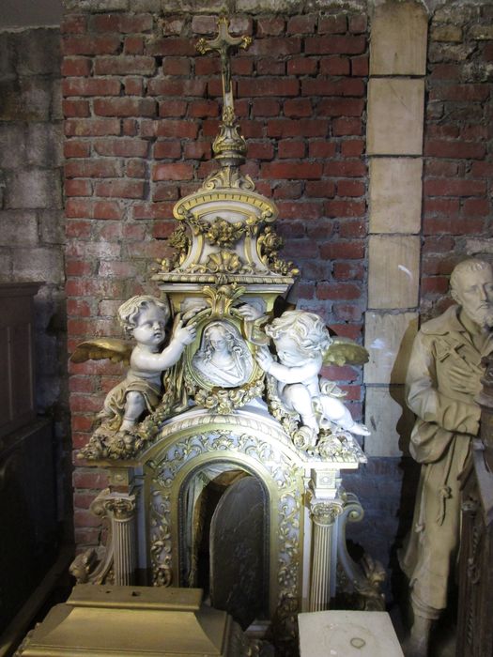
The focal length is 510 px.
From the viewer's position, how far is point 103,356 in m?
2.03

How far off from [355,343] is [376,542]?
1.15 metres

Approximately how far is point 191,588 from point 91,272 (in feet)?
4.79

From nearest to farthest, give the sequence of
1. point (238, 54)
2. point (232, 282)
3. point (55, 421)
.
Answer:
1. point (232, 282)
2. point (238, 54)
3. point (55, 421)

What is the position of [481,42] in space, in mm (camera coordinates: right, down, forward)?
(1069, -1303, 2342)

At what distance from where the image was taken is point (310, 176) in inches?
95.0

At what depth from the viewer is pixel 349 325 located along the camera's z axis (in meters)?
2.45

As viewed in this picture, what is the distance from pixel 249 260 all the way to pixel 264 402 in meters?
0.54

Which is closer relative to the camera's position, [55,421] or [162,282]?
[162,282]

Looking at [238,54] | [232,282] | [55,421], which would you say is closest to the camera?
[232,282]

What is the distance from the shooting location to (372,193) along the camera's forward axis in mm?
2391

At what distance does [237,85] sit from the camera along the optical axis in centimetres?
238

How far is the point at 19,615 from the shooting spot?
2365mm

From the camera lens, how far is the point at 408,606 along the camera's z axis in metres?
2.30

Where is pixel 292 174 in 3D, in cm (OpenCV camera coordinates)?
(22, -73, 242)

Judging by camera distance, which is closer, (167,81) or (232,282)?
(232,282)

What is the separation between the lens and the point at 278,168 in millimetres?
2420

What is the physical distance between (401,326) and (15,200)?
2109mm

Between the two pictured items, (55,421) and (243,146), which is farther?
(55,421)

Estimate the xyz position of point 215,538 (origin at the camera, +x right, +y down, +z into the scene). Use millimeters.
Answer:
(-110, 748, 1831)

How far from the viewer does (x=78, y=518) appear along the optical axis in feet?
8.45

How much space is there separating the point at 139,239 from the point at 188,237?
62 centimetres

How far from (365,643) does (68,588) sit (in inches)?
68.1
